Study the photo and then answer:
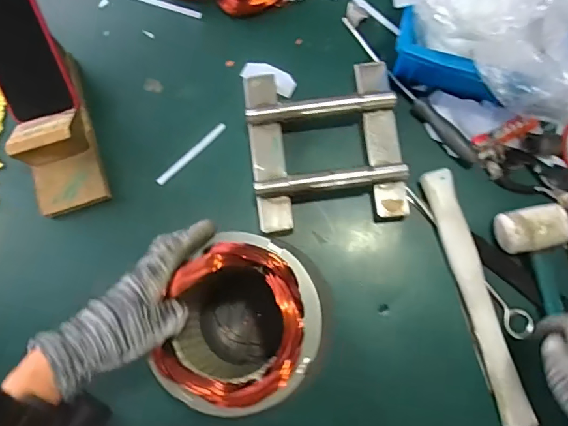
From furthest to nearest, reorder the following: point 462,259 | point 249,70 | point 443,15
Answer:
point 249,70, point 462,259, point 443,15

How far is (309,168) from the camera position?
1.944ft

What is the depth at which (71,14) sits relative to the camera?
0.637 meters

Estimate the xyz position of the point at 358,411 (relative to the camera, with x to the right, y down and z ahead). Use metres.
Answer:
(0.087, 0.229, 0.532)

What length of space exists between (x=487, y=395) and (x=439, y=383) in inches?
2.09

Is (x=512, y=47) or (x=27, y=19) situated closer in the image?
(x=512, y=47)

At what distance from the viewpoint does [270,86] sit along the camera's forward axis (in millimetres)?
587

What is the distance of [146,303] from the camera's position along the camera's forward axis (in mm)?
371

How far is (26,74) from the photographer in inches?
23.55

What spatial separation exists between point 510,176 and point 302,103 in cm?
26.5

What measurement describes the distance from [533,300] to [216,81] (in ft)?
1.534

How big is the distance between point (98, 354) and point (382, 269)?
331mm

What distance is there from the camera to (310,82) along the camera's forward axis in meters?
0.598

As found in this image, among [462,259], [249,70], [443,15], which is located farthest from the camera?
[249,70]

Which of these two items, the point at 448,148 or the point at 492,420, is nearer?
the point at 492,420

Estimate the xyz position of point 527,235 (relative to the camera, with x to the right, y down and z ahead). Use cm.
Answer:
(27.0, 2.5, 50.9)

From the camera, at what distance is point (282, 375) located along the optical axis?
384 millimetres

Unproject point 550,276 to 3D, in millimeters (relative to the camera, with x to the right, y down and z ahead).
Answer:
(305, 73, 525)

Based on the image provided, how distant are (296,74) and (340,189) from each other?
17.2 cm

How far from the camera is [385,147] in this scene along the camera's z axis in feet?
1.827

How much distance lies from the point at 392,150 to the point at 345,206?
0.088 metres

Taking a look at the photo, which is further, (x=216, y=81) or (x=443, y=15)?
(x=216, y=81)

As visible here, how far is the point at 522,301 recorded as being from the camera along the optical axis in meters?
0.529
